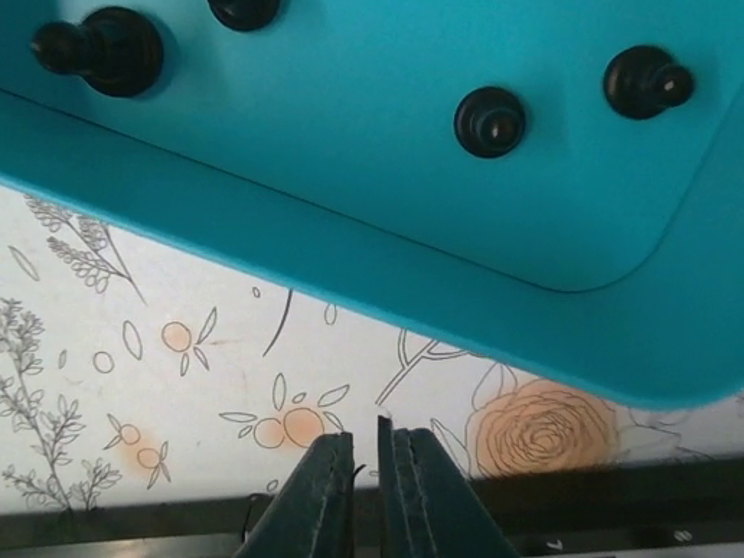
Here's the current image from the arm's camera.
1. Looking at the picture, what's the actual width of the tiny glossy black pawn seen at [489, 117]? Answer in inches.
0.6 inches.
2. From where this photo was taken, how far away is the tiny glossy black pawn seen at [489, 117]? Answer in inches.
5.1 inches.
